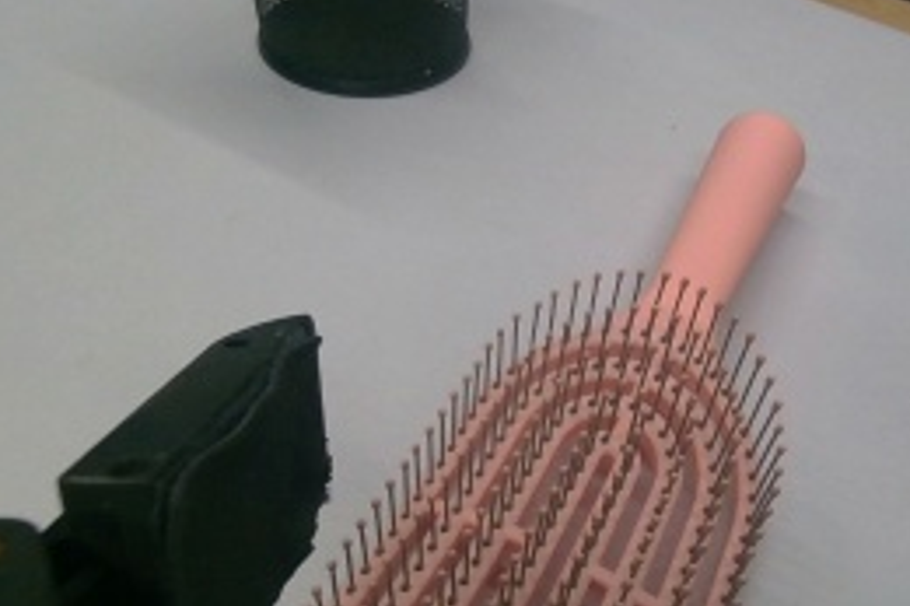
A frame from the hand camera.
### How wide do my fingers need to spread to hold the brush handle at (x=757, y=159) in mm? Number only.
24

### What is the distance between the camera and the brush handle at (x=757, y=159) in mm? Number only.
232

